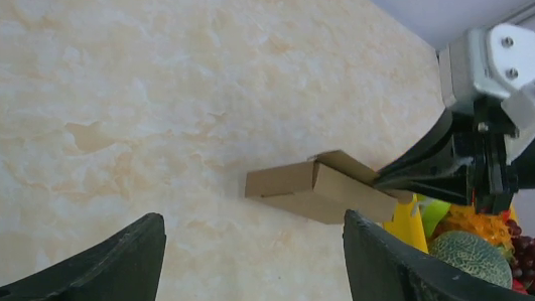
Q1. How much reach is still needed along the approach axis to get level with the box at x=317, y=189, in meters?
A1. Still 0.114 m.

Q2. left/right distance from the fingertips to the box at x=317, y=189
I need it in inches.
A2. Maybe 2.1 in right.

